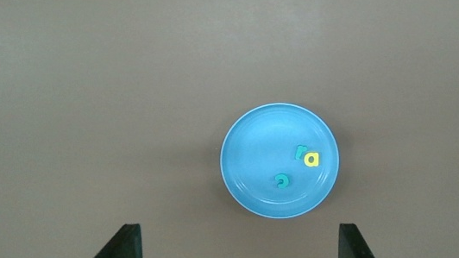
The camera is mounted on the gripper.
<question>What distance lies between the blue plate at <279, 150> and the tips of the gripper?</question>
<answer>16.4 in</answer>
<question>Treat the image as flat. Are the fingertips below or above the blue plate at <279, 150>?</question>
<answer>below</answer>
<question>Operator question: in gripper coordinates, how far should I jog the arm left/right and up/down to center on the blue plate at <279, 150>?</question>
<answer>right 1.6 in / down 2.1 in</answer>
